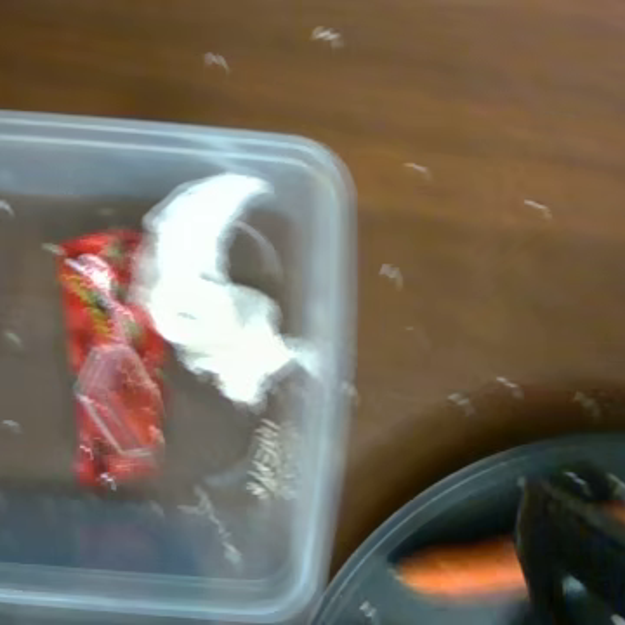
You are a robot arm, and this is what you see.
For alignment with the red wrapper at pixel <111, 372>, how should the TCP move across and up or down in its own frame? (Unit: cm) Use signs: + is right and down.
-7.2, 8.9

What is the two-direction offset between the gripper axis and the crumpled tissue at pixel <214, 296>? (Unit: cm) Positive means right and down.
-1.7, 4.6

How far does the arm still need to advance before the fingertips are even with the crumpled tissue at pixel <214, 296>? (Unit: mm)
190

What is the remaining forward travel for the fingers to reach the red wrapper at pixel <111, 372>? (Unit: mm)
186

